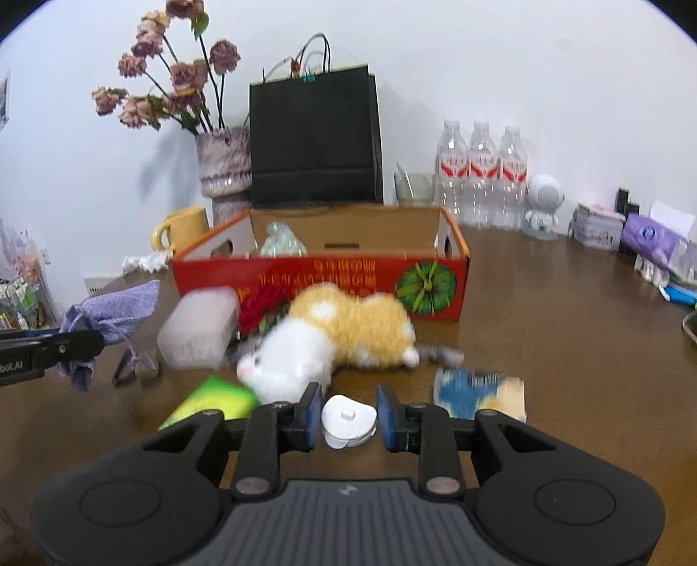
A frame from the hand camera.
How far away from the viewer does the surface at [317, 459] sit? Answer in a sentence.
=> By my estimate, the surface at [317, 459] is 19.3 cm from the camera.
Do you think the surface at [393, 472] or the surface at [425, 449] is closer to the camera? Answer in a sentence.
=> Of the surface at [393, 472] and the surface at [425, 449], the camera is closer to the surface at [425, 449].
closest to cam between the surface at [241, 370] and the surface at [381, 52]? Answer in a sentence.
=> The surface at [241, 370] and the surface at [381, 52] differ in depth, and the closer of them is the surface at [241, 370].
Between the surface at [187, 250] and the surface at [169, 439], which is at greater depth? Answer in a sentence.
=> Checking the surface at [187, 250] against the surface at [169, 439], the farther from the camera turns out to be the surface at [187, 250].
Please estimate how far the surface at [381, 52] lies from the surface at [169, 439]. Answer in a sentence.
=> Measured in 3D, the distance from the surface at [381, 52] to the surface at [169, 439] is 73.6 cm.
